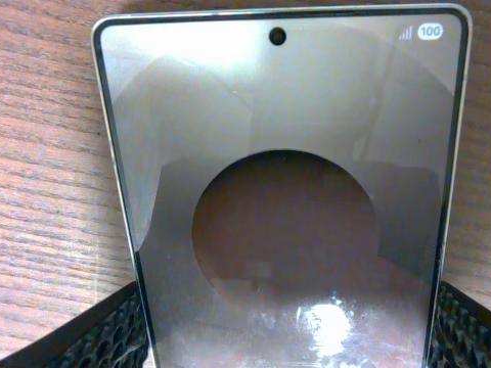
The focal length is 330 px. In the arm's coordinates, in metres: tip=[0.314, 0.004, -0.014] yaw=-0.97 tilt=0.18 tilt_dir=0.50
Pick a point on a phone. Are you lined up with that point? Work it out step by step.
Phone: pixel (283, 108)
Spot straight below the gripper: (286, 301)
Error right in the image: about -0.002 m
Error up in the image: about 0.054 m
Image right, in the arm's axes = (cos(yaw), sin(yaw)) = (cos(-0.97), sin(-0.97)) = (0.565, -0.825)
Image up, in the arm's axes = (-sin(yaw), cos(yaw)) = (0.825, 0.565)
Move = error right * image right + error up * image up = -0.002 * (0.565, -0.825) + 0.054 * (0.825, 0.565) = (0.043, 0.032) m
Target = tip + move = (0.314, 0.004) + (0.043, 0.032) = (0.357, 0.036) m
Distance to move = sqrt(0.043^2 + 0.032^2) = 0.054 m
Lined up (within 0.02 m)? 0.054 >= 0.02, so no
